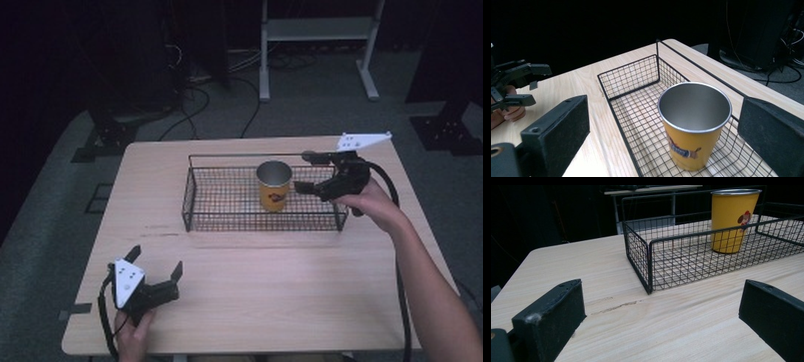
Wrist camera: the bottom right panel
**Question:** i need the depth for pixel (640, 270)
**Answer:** 28.9 cm

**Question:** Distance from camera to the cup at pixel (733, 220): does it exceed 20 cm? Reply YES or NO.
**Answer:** YES

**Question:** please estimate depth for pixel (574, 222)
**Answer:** 136.2 cm

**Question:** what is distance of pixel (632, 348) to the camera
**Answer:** 15.5 cm

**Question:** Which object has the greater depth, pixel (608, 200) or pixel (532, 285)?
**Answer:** pixel (608, 200)

